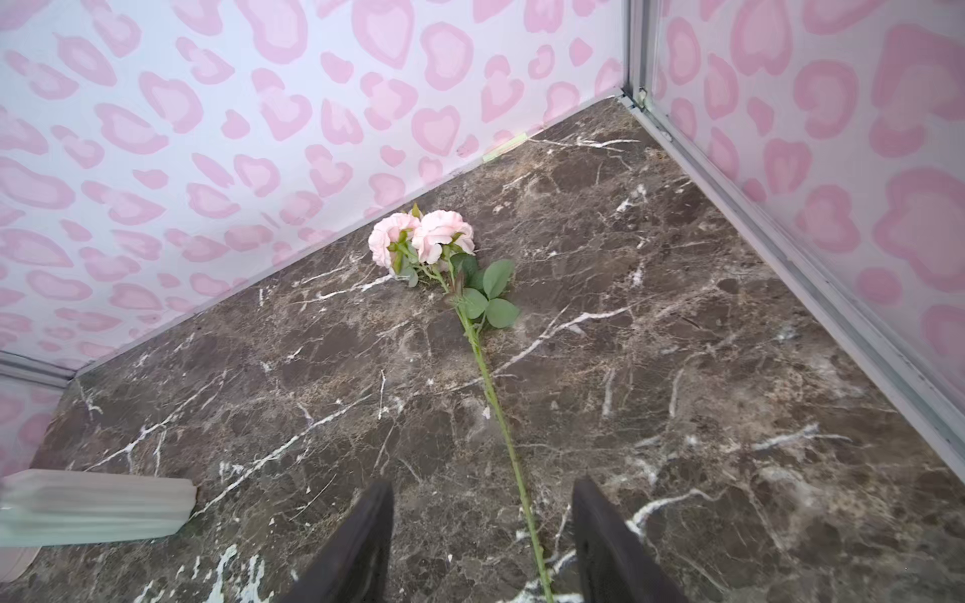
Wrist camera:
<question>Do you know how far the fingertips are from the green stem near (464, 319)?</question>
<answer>274 mm</answer>
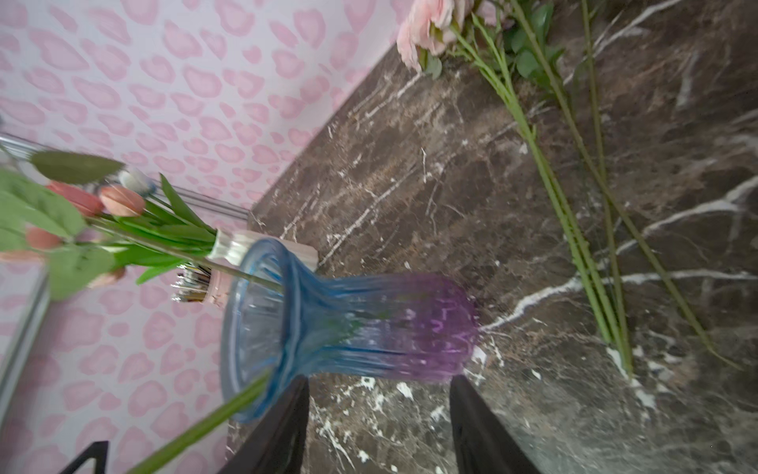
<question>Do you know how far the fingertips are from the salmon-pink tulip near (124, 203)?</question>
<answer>373 mm</answer>
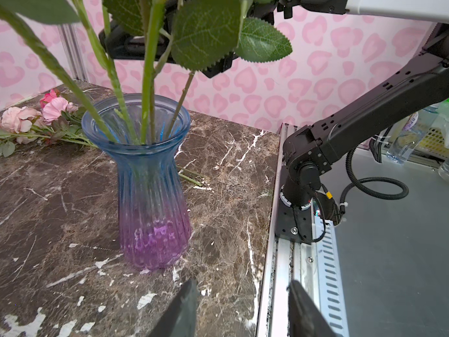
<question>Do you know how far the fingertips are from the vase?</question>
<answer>207 mm</answer>
